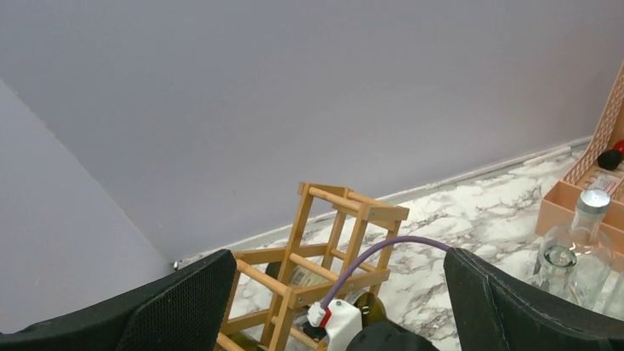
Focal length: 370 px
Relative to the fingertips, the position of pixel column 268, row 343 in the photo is lower.
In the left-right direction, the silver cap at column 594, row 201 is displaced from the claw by 29.2 cm to the right.
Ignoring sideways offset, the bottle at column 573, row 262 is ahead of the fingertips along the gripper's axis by 10.8 cm.
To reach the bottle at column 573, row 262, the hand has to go right.
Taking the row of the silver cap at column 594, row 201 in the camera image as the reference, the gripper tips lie below it.
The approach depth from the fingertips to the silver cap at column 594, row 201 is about 20.6 cm.
